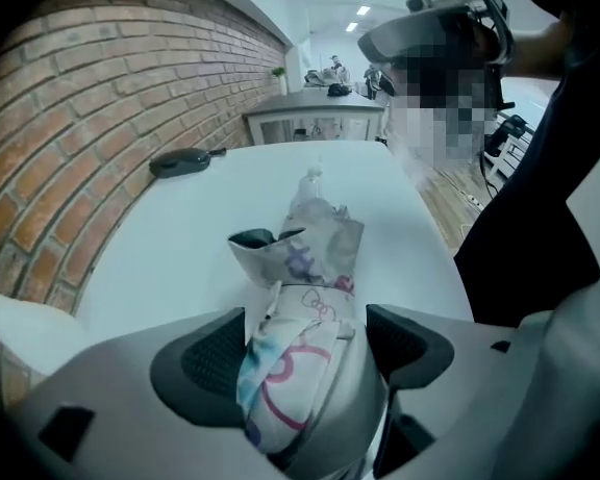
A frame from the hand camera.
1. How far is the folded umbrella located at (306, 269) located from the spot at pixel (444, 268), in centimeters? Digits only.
16.6
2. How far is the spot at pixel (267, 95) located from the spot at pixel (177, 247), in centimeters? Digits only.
146.0
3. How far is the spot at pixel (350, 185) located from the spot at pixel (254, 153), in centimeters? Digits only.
23.7
